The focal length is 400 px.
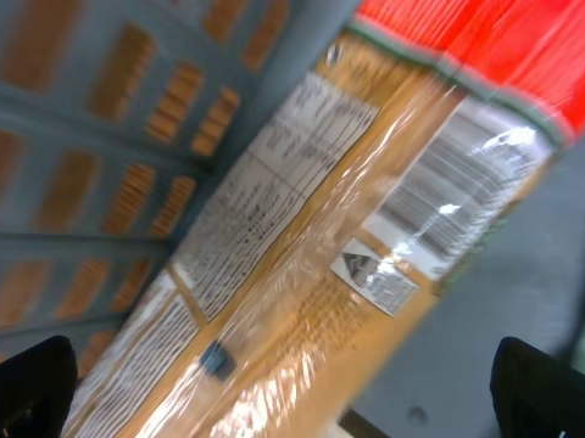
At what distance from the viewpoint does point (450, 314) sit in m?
0.141

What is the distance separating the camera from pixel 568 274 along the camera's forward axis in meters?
0.129

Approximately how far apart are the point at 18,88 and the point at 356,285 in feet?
0.312

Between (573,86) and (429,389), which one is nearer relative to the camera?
(573,86)

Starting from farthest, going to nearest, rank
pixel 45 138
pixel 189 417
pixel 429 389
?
pixel 429 389
pixel 189 417
pixel 45 138

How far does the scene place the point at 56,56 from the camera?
89 millimetres

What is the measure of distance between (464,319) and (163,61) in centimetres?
12.9

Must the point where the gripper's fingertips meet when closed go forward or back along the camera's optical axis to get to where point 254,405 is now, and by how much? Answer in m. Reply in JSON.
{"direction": "forward", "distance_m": 0.018}

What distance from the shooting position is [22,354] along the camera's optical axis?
0.257 ft

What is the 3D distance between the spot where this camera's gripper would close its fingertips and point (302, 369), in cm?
1.9

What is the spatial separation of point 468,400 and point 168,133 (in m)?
0.137

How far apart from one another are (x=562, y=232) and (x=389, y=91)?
7.4cm

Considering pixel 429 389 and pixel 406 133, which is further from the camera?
pixel 429 389

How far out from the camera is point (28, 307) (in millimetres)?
120

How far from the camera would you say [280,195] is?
127mm

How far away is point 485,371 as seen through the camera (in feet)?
0.447

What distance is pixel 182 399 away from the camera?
12.0 cm

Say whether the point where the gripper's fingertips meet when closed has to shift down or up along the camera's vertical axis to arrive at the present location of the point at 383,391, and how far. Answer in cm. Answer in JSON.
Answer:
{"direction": "down", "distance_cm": 3.0}

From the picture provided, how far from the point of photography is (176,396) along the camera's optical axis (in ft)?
0.396

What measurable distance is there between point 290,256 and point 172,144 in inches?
2.21

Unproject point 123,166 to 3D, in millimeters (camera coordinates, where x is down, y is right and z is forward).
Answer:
(-17, -53, 122)

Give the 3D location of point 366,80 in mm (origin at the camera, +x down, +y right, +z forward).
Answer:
(-41, 22, 119)

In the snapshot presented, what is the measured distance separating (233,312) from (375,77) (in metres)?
0.083

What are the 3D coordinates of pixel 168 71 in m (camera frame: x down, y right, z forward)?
(-0.044, -0.037, 0.117)

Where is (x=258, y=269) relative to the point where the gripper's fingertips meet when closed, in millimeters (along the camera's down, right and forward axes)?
(-18, -6, 29)

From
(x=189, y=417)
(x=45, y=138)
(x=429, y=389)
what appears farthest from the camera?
(x=429, y=389)

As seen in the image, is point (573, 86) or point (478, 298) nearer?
point (573, 86)
